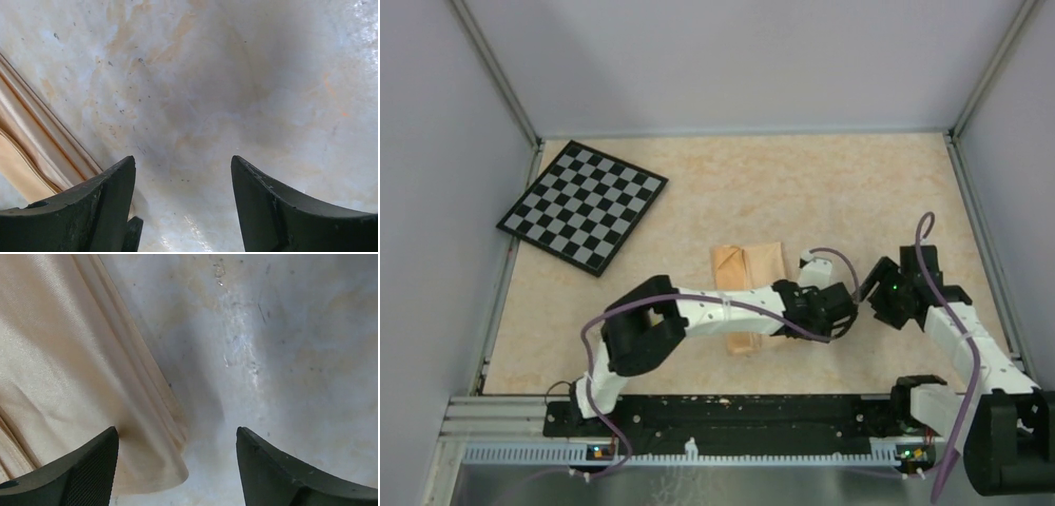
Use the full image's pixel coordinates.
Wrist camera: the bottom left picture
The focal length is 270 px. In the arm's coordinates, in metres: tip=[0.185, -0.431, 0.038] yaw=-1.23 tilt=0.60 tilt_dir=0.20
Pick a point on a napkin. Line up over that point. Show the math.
Napkin: at (33, 362)
Going straight down, the gripper lands at: (175, 424)
Error right in the picture: about -0.078 m
Error up in the picture: about 0.038 m
Picture right, in the arm's axes = (cos(yaw), sin(yaw)) = (cos(-1.23), sin(-1.23)) = (0.334, -0.942)
Picture up, in the arm's axes = (-sin(yaw), cos(yaw)) = (0.942, 0.334)
Move = error right * picture right + error up * picture up = -0.078 * (0.334, -0.942) + 0.038 * (0.942, 0.334) = (0.010, 0.086) m
Goal = tip + move = (0.185, -0.431) + (0.010, 0.086) = (0.195, -0.345) m
Distance to move = sqrt(0.010^2 + 0.086^2) = 0.087 m
Lined up before moving (within 0.02 m)? 0.087 >= 0.02, so no
